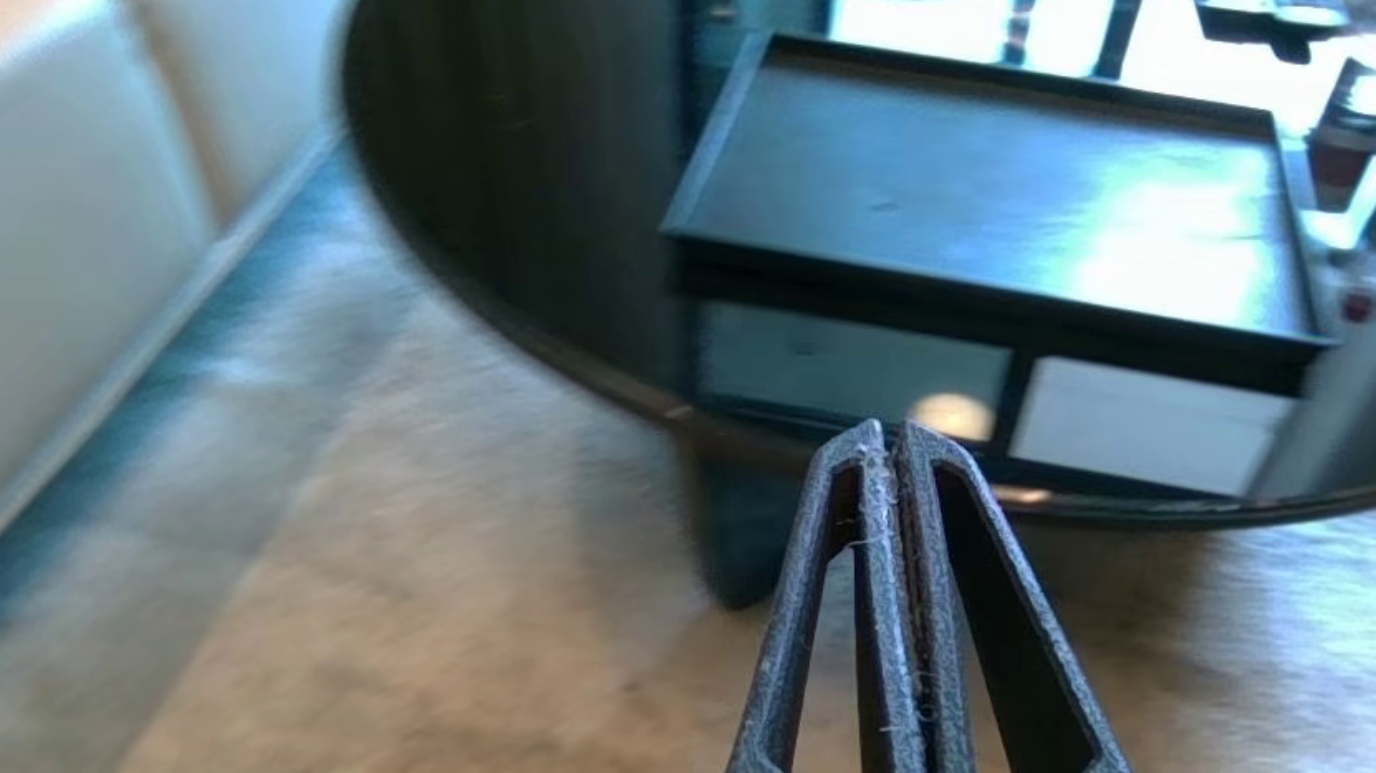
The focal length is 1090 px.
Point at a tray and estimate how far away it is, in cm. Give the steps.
Position in the image: (999, 206)
Endpoints: (694, 156), (1305, 256)
Apparent size = √((1305 - 694)² + (256 - 156)²) = 619 px
Physical size ≈ 36.2 cm
Distance from the camera = focal length × physical size / apparent size = 1090 × 36.2 / 619 = 63.7 cm
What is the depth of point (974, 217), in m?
0.63
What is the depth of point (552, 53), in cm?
72.9
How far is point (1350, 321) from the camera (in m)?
0.60
